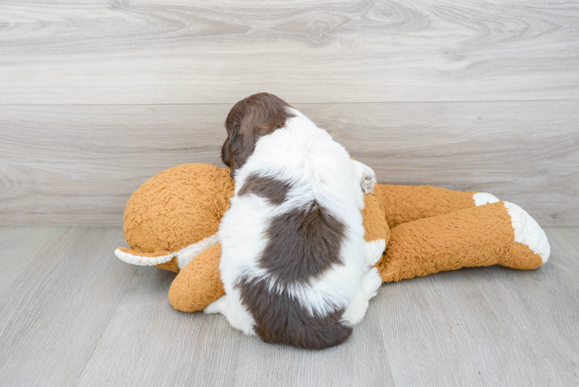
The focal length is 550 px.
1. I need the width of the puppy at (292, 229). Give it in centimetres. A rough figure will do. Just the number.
16
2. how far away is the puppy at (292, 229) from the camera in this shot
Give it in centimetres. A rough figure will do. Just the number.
59
